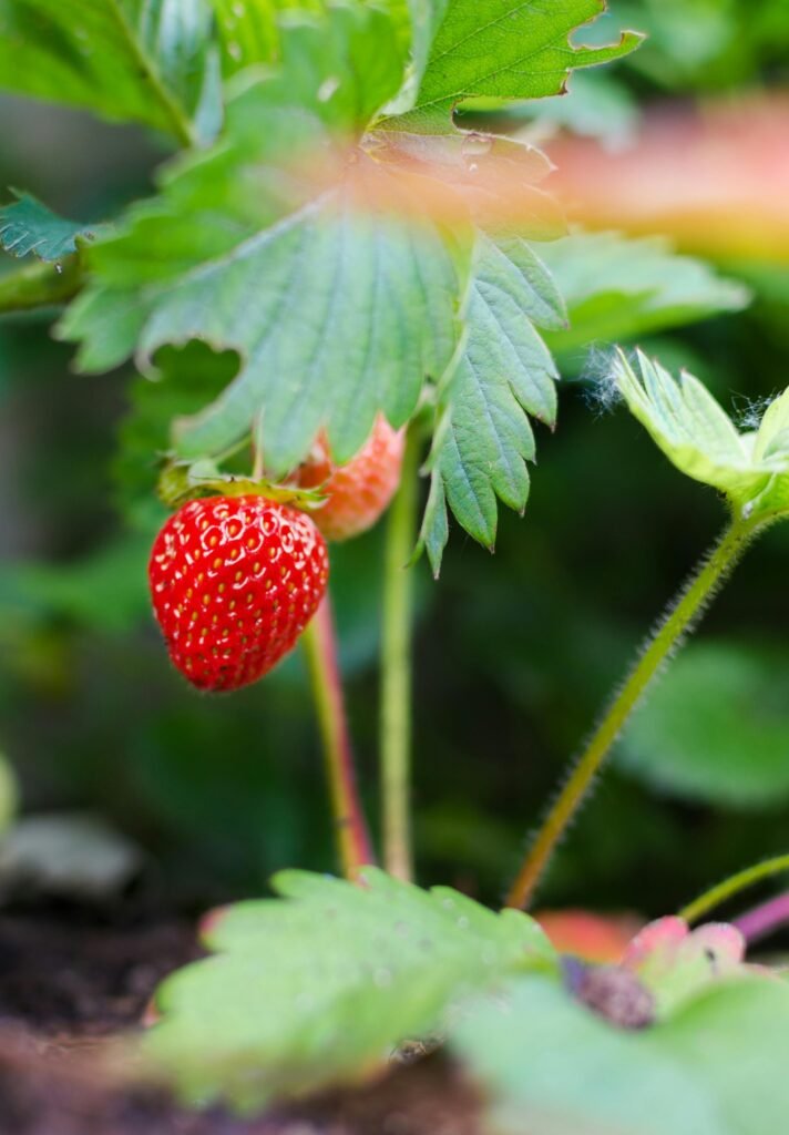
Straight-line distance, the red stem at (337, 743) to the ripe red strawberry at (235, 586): 69 millimeters.
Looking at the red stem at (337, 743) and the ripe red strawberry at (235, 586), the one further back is the red stem.
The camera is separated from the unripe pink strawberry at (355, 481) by 271 millimeters.
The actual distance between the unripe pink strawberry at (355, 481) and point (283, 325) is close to 61 millimeters.
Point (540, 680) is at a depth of 448 millimeters.
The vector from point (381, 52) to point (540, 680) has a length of 253 millimeters.
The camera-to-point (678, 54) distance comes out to 453 millimeters.
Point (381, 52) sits 213 millimeters from the camera.
